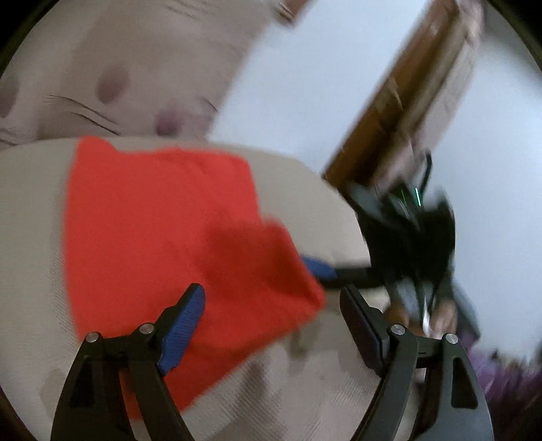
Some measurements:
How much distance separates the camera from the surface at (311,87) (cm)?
45.7 cm, roughly.

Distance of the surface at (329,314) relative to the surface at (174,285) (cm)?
Around 16.0 cm.

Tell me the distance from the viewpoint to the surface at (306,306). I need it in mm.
About 180 mm from the camera.

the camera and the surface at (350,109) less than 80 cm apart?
yes

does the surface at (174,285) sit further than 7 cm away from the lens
yes

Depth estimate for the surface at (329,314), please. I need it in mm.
About 208 mm.

